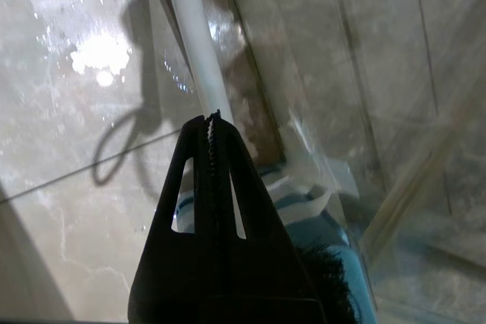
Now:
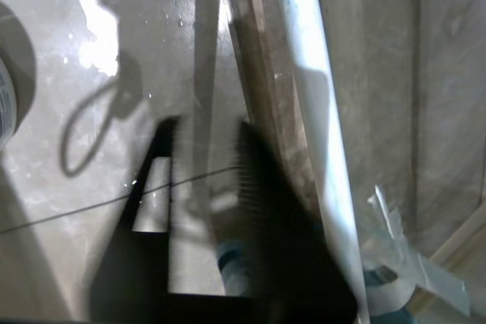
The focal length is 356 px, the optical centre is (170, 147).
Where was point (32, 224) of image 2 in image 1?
[10, 199]
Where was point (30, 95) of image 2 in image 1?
out of view
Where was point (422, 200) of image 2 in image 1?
[380, 142]
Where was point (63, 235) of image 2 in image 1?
[40, 208]
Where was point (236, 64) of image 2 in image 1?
[172, 29]
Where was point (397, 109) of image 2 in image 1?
[334, 53]
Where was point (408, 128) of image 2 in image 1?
[350, 71]
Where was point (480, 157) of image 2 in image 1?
[428, 92]
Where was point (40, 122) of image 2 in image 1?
[5, 101]
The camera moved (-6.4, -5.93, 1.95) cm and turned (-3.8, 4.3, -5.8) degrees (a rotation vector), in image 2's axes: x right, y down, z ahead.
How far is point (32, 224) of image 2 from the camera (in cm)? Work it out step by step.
In image 1: (10, 199)
Lens distortion: small
Without the rotation = (10, 199) rotated by (3.8, -4.3, 5.8) degrees = (-26, 158)
Shift in y = 158 − 224 = -66 px
Pixels from centre = 158 − 147 = 11 px
Depth = (focal length × move down − pixels from centre × move ahead) / shift = (356 × (-5.93) − 11 × 1.95) / (-66) = (-2111.08 − 21.45) / (-66) = -2132.53 / (-66) = 32.3 cm
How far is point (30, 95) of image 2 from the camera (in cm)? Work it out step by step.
In image 1: out of view, so can't triangulate
Estimated depth ≈ 28.5 cm
